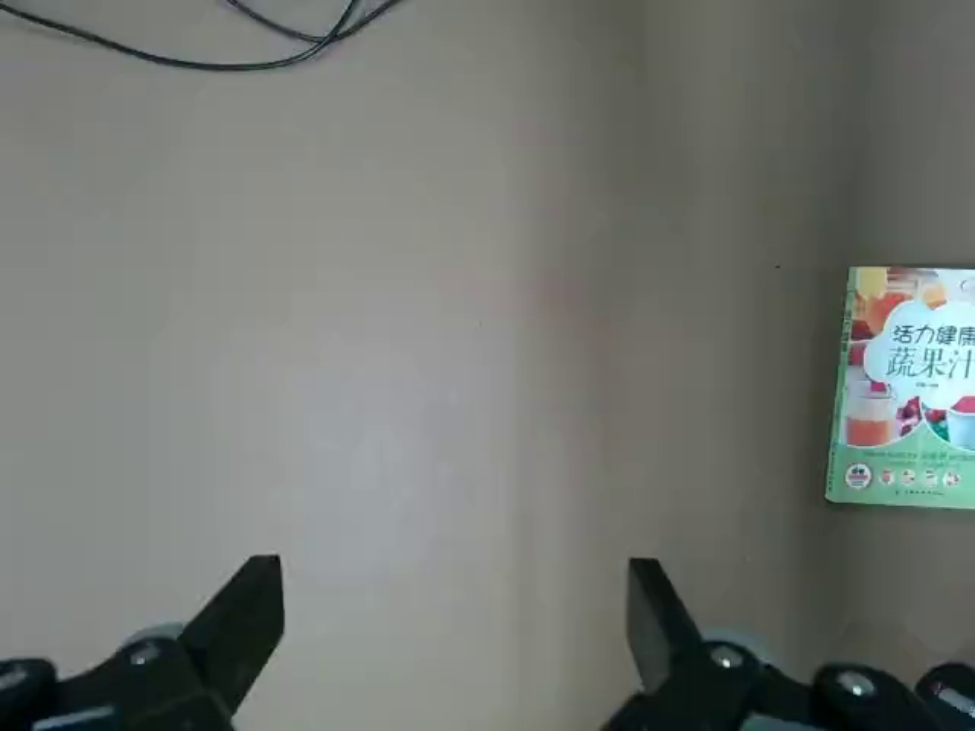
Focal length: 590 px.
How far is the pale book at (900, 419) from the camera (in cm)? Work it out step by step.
True size: about 24.0 cm
Endpoints: (899, 504), (904, 267)
Apparent size = sqrt((904 - 899)^2 + (504 - 267)^2) = 237 px
Distance from the camera = focal length * true size / apparent size = 590 * 24.0 / 237 = 59.7 cm
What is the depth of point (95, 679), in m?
0.096
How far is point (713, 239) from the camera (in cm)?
57.9
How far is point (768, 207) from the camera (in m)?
0.576
